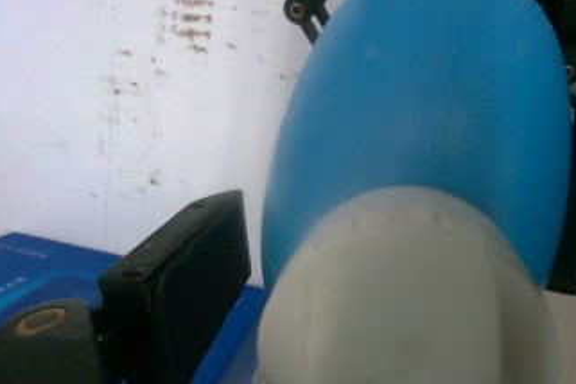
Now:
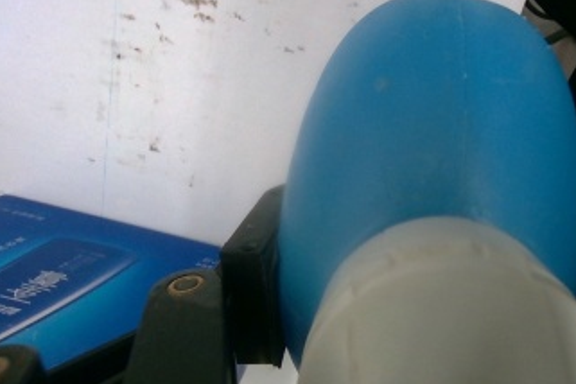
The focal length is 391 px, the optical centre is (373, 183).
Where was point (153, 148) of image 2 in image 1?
[153, 181]
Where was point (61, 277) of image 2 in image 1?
hidden
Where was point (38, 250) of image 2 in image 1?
[37, 290]
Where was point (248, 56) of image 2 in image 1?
[243, 85]
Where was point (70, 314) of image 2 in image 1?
hidden
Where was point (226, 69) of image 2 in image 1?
[222, 99]
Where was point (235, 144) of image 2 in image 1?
[234, 174]
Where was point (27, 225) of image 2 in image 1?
[30, 263]
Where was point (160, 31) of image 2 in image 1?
[156, 65]
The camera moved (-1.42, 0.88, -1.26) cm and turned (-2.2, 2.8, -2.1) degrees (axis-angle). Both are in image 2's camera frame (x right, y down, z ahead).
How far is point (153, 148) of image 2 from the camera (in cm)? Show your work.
Match in image 1: (153, 181)
Lens distortion: small
With the camera's turn undone = (153, 181) rotated by (2.2, -2.8, 2.1) degrees = (127, 157)
Disparity in x = 127 - 153 = -26 px
Pixels from centre = 127 - 373 = -246 px
Depth = (focal length × move right - pixels from centre × move ahead) / disparity = (391 × (-1.42) - (-246) × (-1.26)) / (-26) = (-555.22 - 309.96) / (-26) = -865.18 / (-26) = 33.3 cm
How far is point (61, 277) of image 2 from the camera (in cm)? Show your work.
Match in image 1: hidden, so can't triangulate
Depth by eye ≈ 26.1 cm
